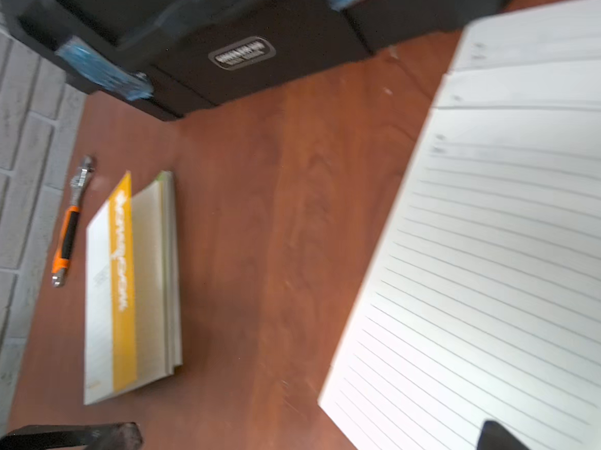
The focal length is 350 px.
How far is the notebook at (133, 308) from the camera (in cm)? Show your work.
Physical size ≈ 19.9 cm
Edge pixels: (133, 196), (133, 389)
Size in pixels = 389 − 196 = 193 px
Depth = focal length × physical size ÷ size in pixels = 350 × 19.9 ÷ 193 = 36.1 cm
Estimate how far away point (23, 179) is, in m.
0.639
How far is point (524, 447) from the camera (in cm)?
8.1
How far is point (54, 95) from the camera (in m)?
0.684
